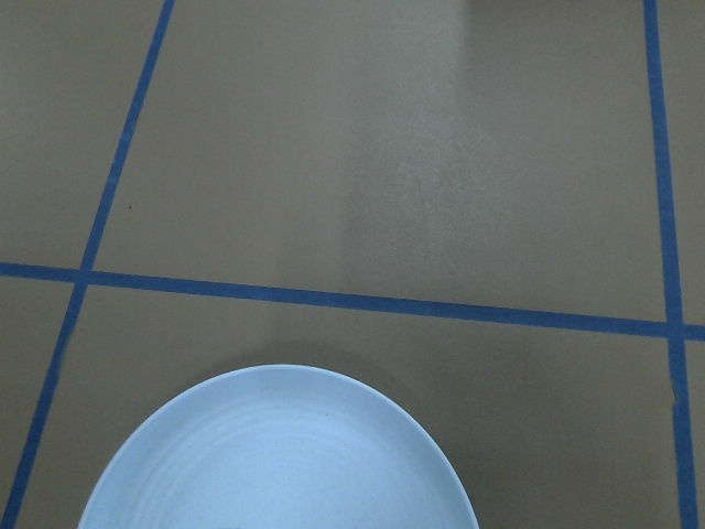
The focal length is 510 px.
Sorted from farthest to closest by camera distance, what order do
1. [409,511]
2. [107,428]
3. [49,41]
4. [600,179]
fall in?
[49,41] > [600,179] > [107,428] > [409,511]

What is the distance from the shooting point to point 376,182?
36.7 centimetres

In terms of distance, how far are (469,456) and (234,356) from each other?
16.2 cm

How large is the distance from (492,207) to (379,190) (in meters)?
0.08

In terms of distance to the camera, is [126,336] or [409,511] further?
[126,336]

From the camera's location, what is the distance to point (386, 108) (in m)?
0.39

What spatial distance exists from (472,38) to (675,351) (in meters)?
0.27

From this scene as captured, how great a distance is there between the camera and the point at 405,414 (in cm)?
29.0

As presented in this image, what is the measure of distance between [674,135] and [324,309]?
275 millimetres

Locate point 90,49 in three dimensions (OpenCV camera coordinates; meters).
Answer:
(-0.222, -0.181, 0.429)

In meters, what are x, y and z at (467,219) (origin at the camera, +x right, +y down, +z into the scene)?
(0.078, -0.030, 0.352)

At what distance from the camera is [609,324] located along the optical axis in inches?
12.75

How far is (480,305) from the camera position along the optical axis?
334mm

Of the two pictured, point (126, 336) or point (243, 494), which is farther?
point (126, 336)

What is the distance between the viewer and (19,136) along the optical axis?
407mm

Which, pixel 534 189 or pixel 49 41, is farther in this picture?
pixel 49 41

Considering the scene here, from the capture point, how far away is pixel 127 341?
1.134ft

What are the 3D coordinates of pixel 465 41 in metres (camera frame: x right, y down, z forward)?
(0.087, -0.173, 0.398)

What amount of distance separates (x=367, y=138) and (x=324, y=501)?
248 millimetres

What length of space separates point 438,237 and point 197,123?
0.21 m

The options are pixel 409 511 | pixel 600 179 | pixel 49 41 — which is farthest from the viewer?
pixel 49 41

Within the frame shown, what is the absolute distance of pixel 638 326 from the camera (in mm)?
322

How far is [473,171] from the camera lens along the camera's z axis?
1.190 ft
